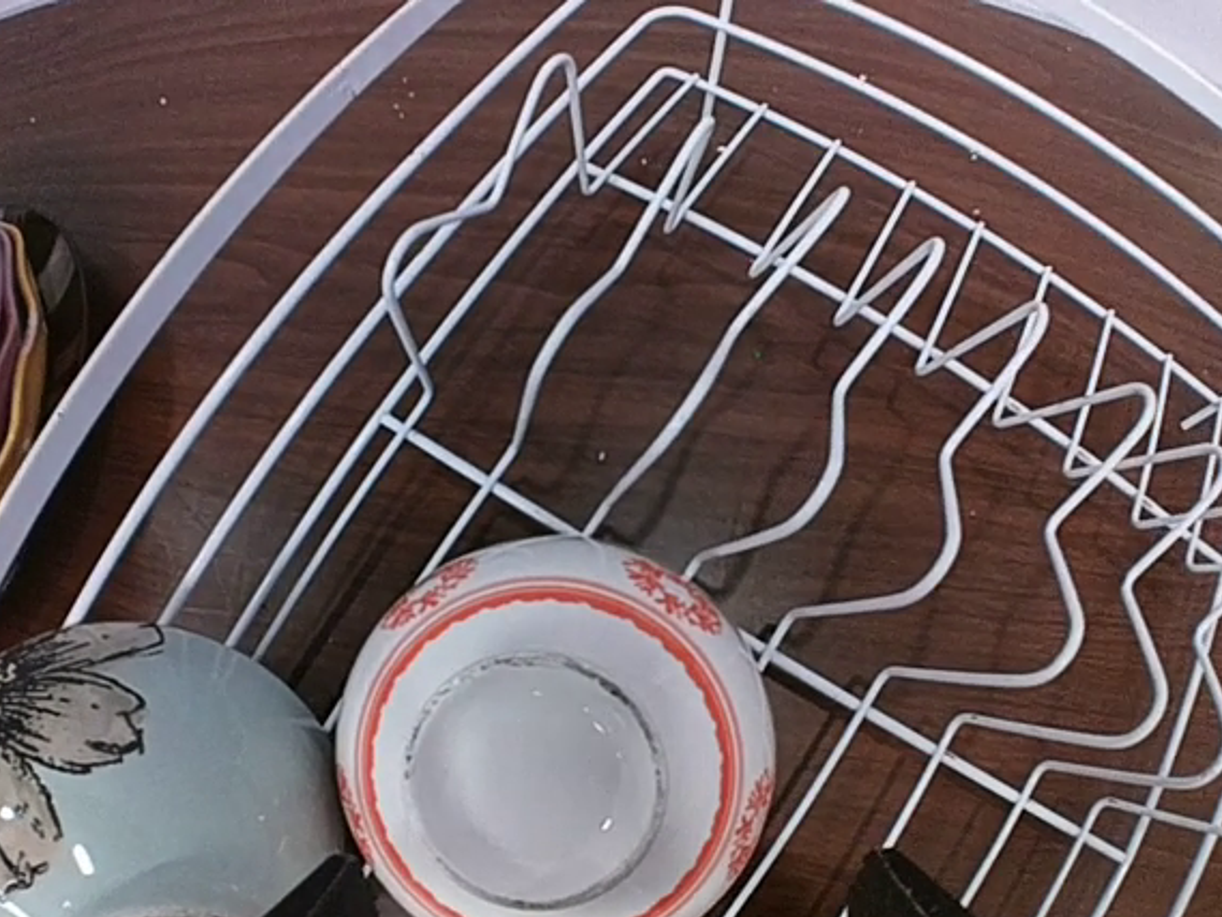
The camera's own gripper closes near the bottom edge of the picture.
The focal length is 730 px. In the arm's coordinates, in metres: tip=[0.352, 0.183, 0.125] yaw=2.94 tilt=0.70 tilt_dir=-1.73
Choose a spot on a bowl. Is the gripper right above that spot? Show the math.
Bowl: pixel (559, 772)
Where the gripper would land: (619, 859)
Error right in the picture ≈ -0.010 m
Error up in the picture ≈ 0.016 m
Picture right, in the arm's axes = (cos(yaw), sin(yaw)) = (cos(2.94), sin(2.94)) = (-0.980, 0.200)
Picture up, in the arm's axes = (-sin(yaw), cos(yaw)) = (-0.200, -0.980)
Move = error right × picture right + error up × picture up = -0.010 × (-0.980, 0.200) + 0.016 × (-0.200, -0.980) = (0.007, -0.018) m
Goal = tip + move = (0.352, 0.183) + (0.007, -0.018) = (0.359, 0.165) m
Distance to move = √(0.007² + (-0.018)²) = 0.019 m
Lined up (within 0.02 m)? 0.019 < 0.02, so yes
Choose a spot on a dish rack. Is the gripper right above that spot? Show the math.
Dish rack: pixel (1141, 417)
Where the gripper would land: (619, 859)
Error right in the picture ≈ 0.203 m
Error up in the picture ≈ 0.121 m
Picture right, in the arm's axes = (cos(yaw), sin(yaw)) = (cos(2.94), sin(2.94)) = (-0.980, 0.200)
Picture up, in the arm's axes = (-sin(yaw), cos(yaw)) = (-0.200, -0.980)
Move = error right × picture right + error up × picture up = 0.203 × (-0.980, 0.200) + 0.121 × (-0.200, -0.980) = (-0.223, -0.078) m
Goal = tip + move = (0.352, 0.183) + (-0.223, -0.078) = (0.129, 0.105) m
Distance to move = √((-0.223)² + (-0.078)²) = 0.236 m
Lined up (within 0.02 m)? 0.236 ≥ 0.02, so no
